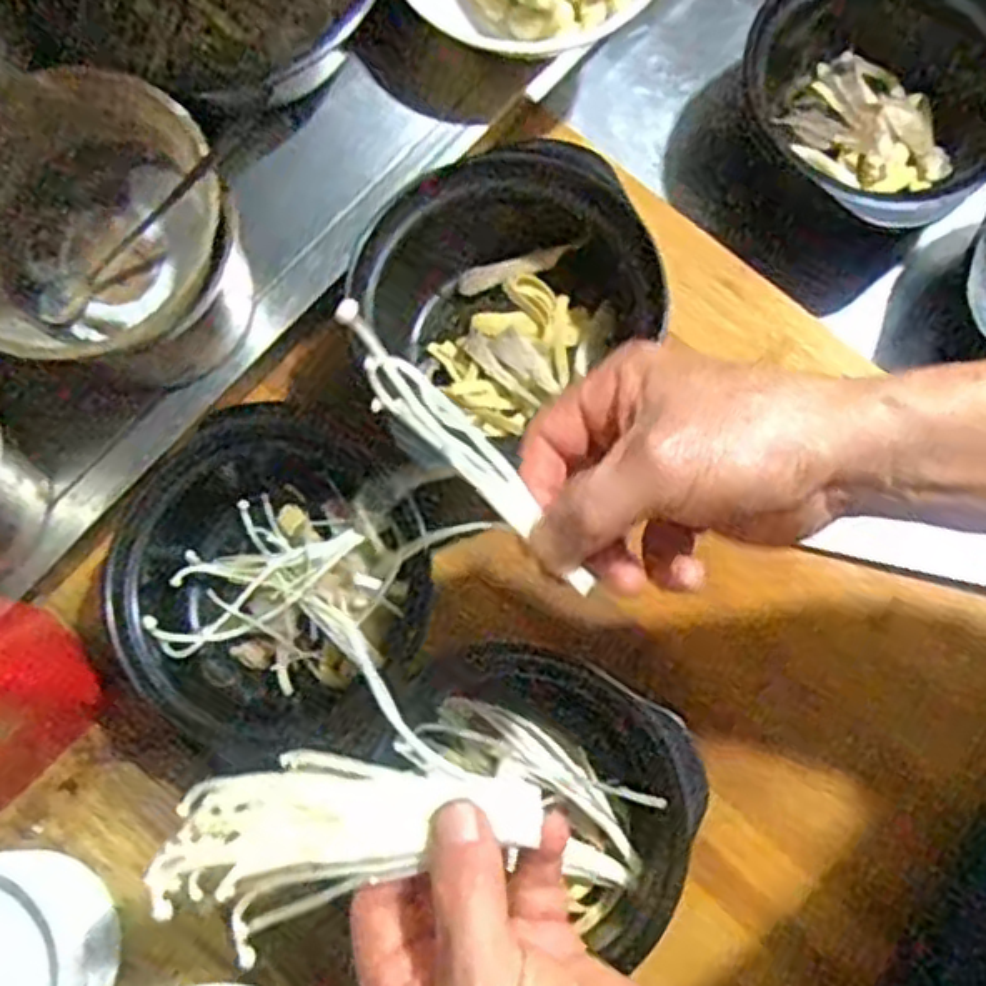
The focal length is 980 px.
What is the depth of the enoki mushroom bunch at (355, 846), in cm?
37.6
